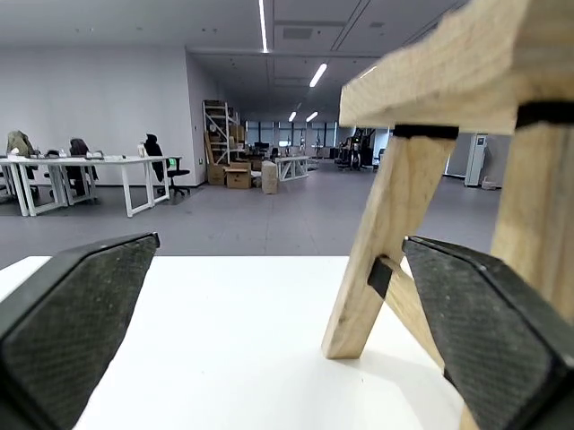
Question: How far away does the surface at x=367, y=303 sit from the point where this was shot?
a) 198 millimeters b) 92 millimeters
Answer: a

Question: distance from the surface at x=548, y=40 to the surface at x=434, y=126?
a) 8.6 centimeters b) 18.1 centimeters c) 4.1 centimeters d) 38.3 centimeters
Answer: a

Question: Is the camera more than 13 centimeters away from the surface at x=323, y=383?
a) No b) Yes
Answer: b

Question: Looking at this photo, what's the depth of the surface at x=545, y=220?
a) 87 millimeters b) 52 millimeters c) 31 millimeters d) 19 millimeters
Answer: a

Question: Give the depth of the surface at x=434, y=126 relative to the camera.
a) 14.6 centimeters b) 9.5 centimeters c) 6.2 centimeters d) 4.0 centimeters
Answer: a

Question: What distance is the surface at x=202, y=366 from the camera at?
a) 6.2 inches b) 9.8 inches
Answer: b

